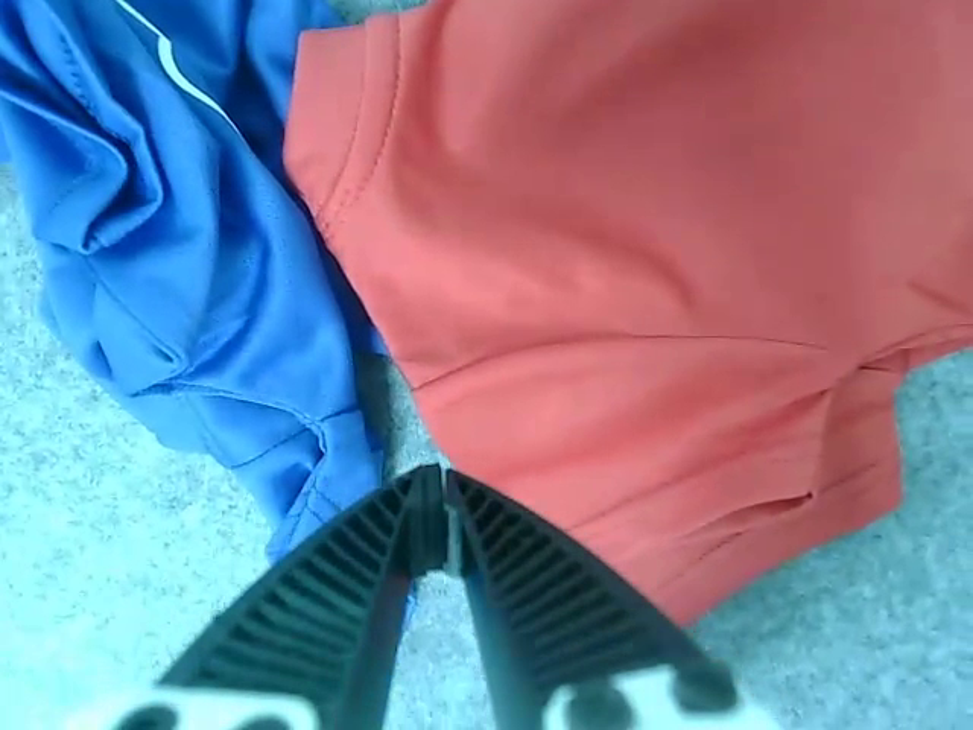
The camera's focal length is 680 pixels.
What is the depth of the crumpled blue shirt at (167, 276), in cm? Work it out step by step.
Physical span: about 7.5 cm
Edges: (42, 293), (327, 255)
Apparent span = sqrt((327 - 42)^2 + (293 - 255)^2) = 288 px
Depth = focal length * physical span / apparent span = 680 * 7.5 / 288 = 17.7 cm
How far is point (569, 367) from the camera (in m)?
0.207
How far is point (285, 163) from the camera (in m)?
0.185
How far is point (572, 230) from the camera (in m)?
0.200
